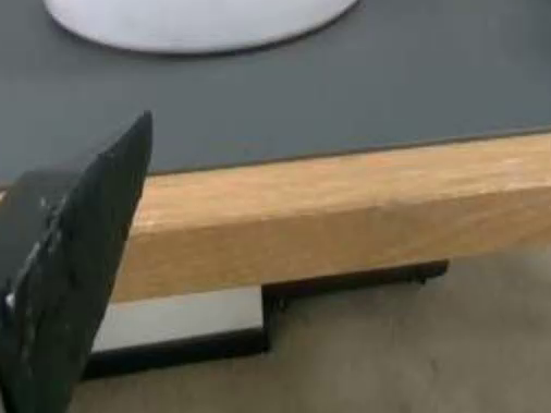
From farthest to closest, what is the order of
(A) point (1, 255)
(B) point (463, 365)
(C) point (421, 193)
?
(B) point (463, 365) → (C) point (421, 193) → (A) point (1, 255)

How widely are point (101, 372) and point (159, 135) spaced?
41.12 inches

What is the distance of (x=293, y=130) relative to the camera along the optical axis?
22.0 cm

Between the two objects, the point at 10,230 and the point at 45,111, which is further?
the point at 45,111

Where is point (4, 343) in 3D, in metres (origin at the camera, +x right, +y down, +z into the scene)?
(-0.039, 0.015, 0.080)

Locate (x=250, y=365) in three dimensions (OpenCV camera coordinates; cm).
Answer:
(-5.0, 25.5, 117.6)

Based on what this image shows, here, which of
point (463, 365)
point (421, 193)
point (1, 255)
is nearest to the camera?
point (1, 255)

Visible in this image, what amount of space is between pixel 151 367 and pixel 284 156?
1046 millimetres

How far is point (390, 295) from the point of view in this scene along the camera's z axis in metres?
1.284

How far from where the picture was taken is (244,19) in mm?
257

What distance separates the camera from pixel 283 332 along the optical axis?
1.232 m

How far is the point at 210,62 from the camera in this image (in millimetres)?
262

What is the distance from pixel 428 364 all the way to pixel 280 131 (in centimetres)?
103.1

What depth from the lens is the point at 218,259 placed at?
19.9cm

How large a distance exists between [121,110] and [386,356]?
1.029 metres

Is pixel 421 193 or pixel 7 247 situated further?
pixel 421 193

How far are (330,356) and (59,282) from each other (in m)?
1.125

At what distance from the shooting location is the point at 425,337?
120.2cm

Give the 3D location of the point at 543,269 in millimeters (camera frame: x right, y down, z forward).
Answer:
(684, 121, 1316)

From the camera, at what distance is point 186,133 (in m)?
0.221

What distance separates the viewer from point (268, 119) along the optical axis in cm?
22.5

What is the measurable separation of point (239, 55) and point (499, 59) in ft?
0.431
